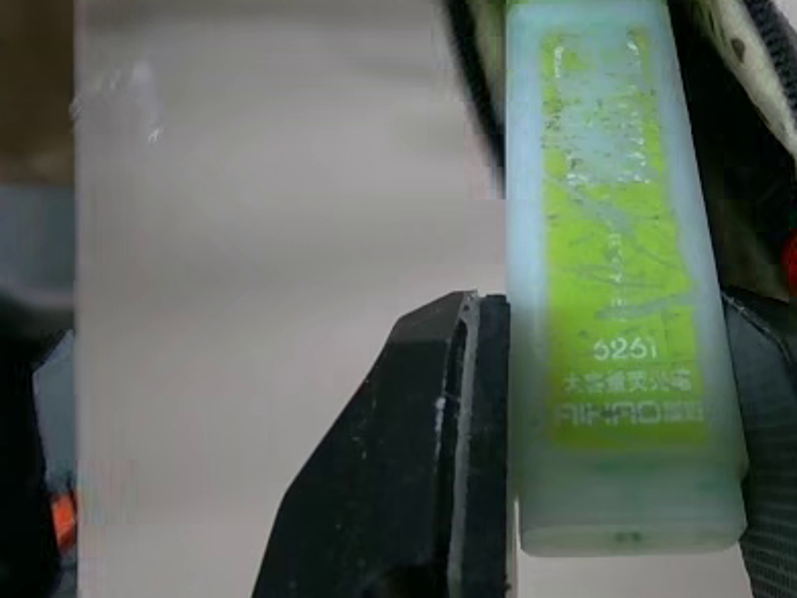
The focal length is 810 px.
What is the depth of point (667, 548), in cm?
7.8
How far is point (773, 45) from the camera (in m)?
0.11
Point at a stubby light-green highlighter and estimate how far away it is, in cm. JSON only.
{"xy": [625, 420], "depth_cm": 8.0}
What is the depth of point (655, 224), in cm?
9.3
